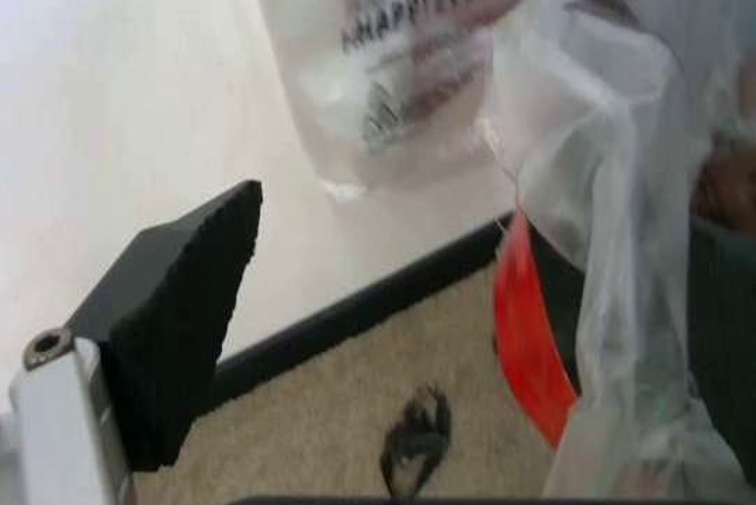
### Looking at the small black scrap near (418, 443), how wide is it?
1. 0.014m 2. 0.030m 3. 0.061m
3.

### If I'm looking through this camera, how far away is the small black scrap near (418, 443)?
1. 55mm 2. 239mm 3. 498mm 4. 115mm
3.

